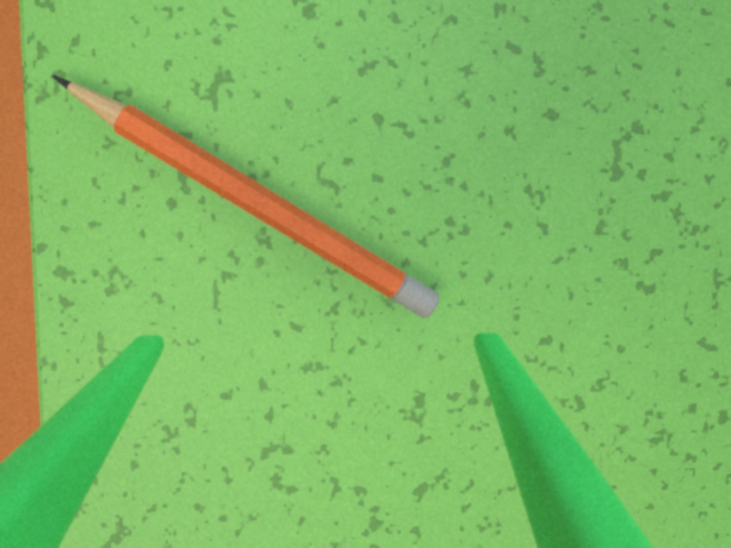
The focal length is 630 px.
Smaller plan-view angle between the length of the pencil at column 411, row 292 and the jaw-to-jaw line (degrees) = 32
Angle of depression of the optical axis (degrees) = 82
